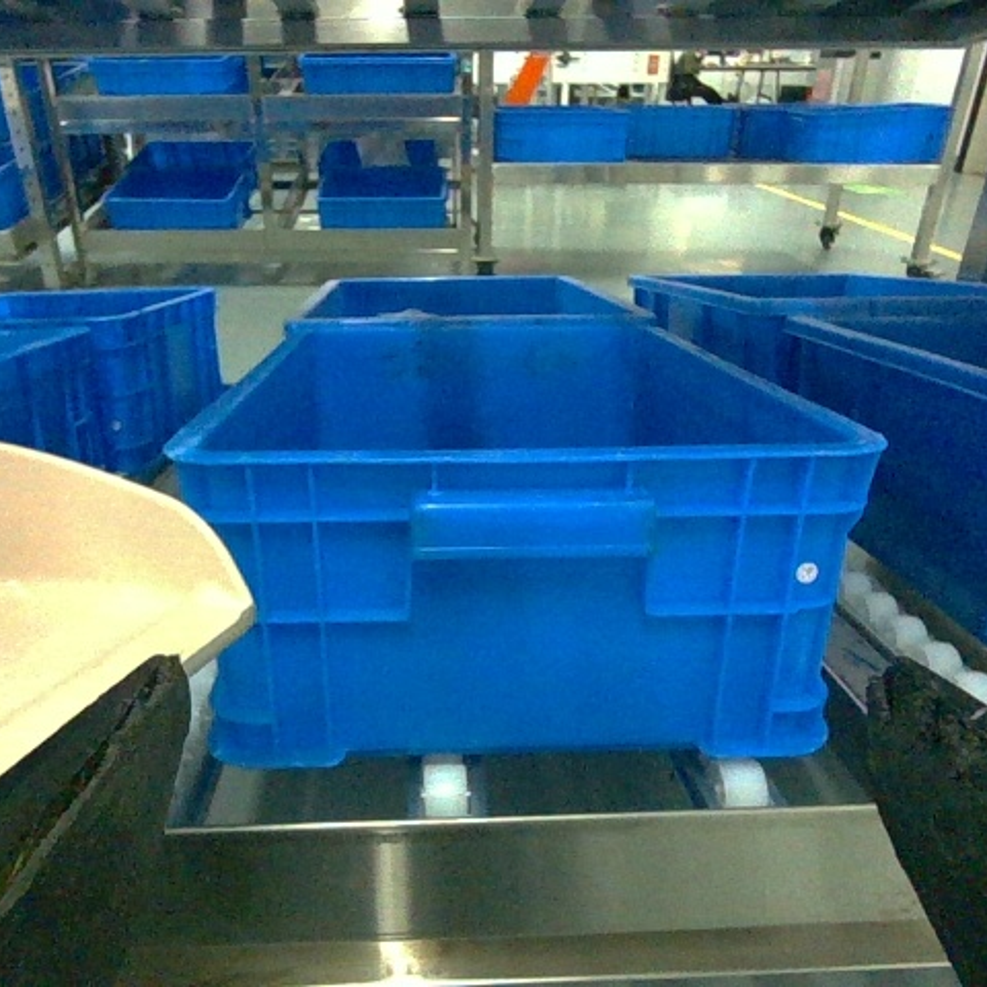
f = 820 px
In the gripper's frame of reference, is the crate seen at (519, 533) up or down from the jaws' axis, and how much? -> 11.1 centimetres down
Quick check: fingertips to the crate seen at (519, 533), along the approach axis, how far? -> 21.7 centimetres
